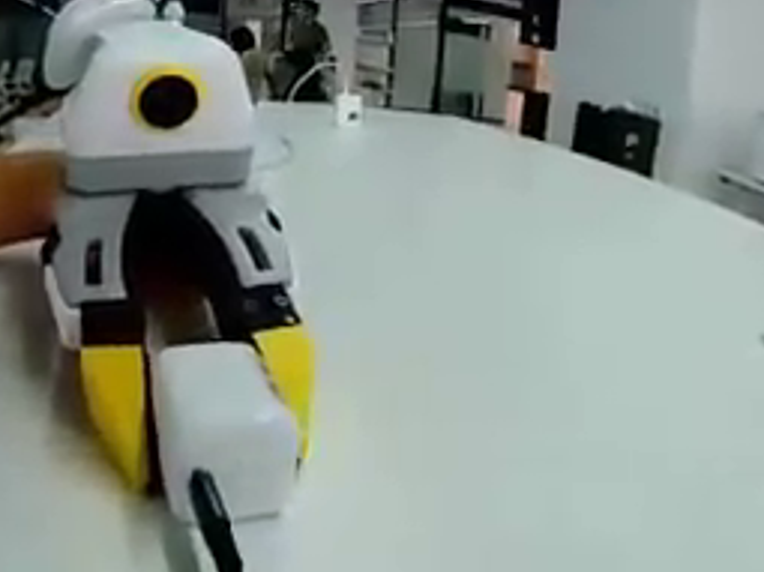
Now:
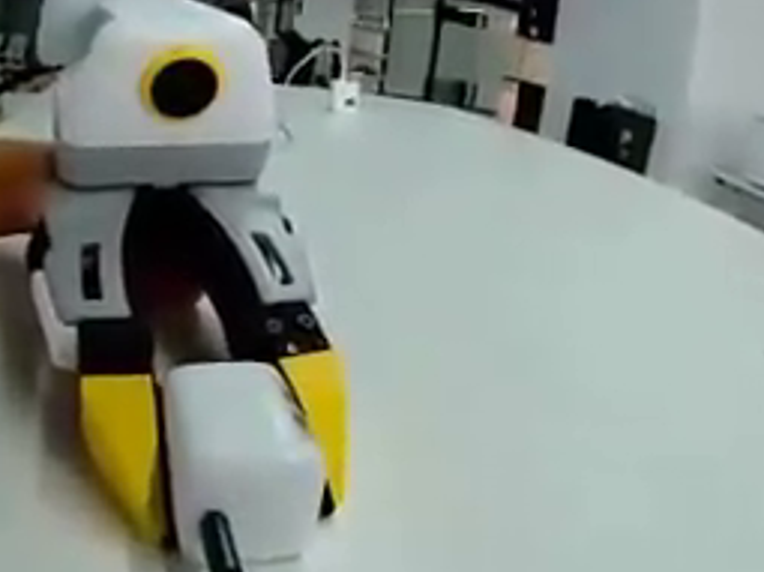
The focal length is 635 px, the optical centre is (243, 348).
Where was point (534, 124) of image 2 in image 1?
[540, 131]
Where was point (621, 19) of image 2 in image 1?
[621, 22]
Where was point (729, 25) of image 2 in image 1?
[728, 23]
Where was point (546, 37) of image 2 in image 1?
[548, 44]
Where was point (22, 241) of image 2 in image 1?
[38, 244]
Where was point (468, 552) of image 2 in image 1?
[452, 519]
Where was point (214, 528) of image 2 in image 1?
[203, 493]
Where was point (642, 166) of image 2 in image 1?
[648, 168]
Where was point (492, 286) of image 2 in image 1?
[486, 283]
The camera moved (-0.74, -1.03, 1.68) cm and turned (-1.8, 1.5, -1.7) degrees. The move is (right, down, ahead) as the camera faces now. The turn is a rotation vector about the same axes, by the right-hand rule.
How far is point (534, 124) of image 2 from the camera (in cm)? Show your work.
In image 1: (540, 131)
Lens distortion: too large to triangulate
Depth by eye ≈ 330.6 cm
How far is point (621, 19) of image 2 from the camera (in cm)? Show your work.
In image 1: (621, 22)
Lens distortion: too large to triangulate
Depth by eye ≈ 241.1 cm
